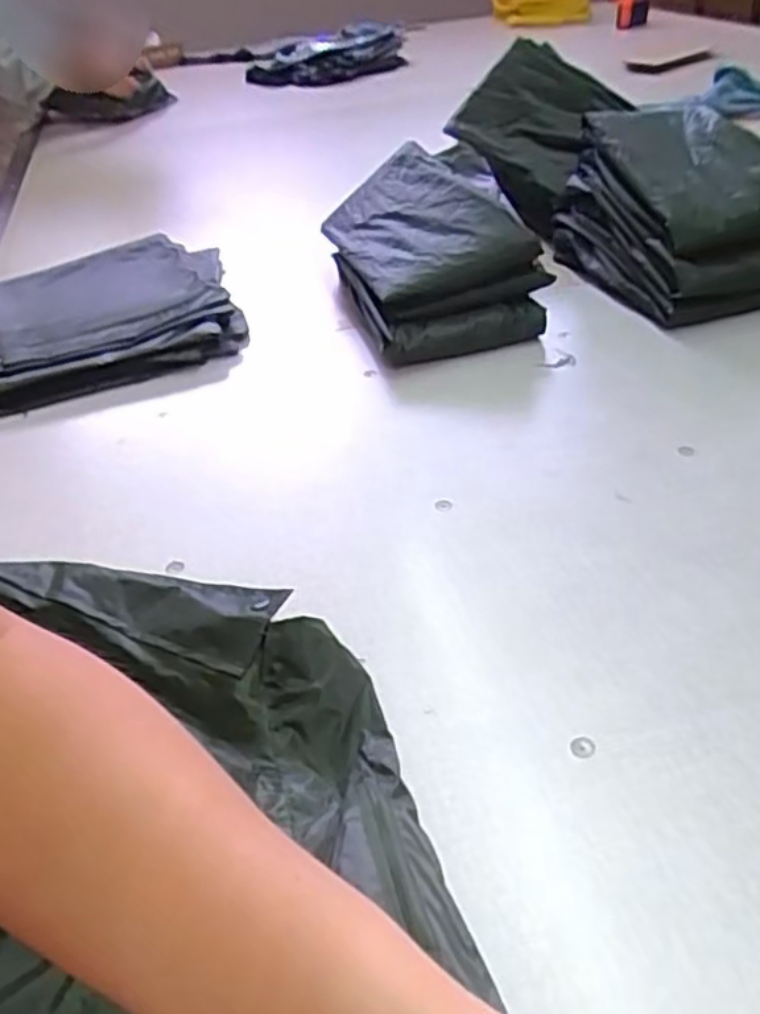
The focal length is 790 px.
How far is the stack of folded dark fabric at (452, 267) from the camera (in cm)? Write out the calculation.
Endpoints: (406, 142), (510, 346)
Real span ≈ 27.5 cm
Span in pixels = √((510 − 406)² + (346 − 142)²) = 229 px
Depth = focal length × real span / span in pixels = 790 × 27.5 / 229 = 94.9 cm
